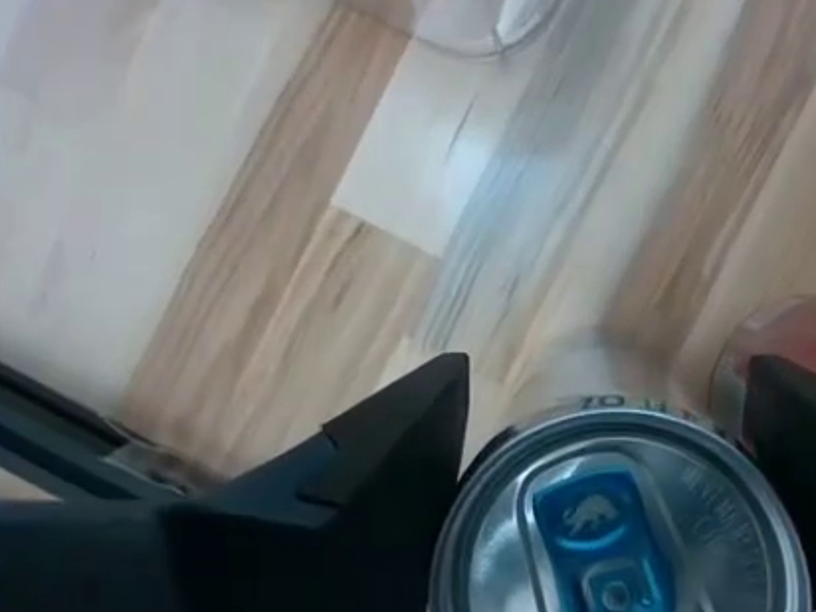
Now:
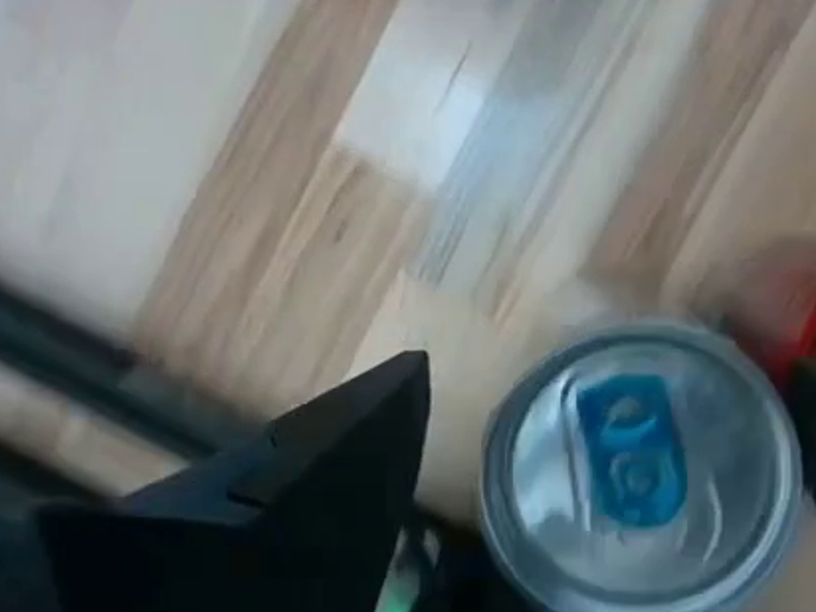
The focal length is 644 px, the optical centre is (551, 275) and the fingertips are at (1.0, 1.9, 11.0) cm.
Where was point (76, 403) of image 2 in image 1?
[55, 486]
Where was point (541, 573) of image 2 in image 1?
out of view
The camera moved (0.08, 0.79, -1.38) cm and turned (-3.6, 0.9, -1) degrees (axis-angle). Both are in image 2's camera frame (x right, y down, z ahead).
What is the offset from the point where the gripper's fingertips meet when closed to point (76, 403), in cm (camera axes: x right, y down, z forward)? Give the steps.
Same point in image 1: (55, 486)
Lens distortion: small
Corrected for the turn = (55, 486) rotated by (3.6, -0.9, 1) degrees = (45, 436)
Parallax in y = 436 − 403 = 33 px
Pixels from centre = 436 − 275 = 161 px
Depth = (focal length × move down − pixels from centre × move ahead) / parallax = (644 × 0.79 − 161 × (-1.38)) / 33 = (508.76 − (-222.18)) / 33 = 730.94 / 33 = 22.1 cm
Right of the camera ≈ -16.5 cm
Down from the camera ≈ 4.5 cm
Offset = (right, down, depth) − fingertips = (-16.5, 4.5, 22.1) − (1.0, 1.9, 11.0) = (-17.5, 2.6, 11.1) cm
Would the fingertips close on that exact spot? no
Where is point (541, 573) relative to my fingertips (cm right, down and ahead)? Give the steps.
Same point in image 1: out of view, so can't triangulate
Depth by eye ≈ 10.5 cm
Right of the camera = (x − centre x) × depth / focal length = (541 − 551) × 10.5 / 644 = -0.2 cm
Down from the camera = (y − centre y) × depth / focal length = (573 − 275) × 10.5 / 644 = 4.9 cm
Offset = (right, down, depth) − fingertips = (-0.2, 4.9, 10.5) − (1.0, 1.9, 11.0) = (-1.2, 3.0, -0.5) cm
Would the fingertips close on that exact spot? no
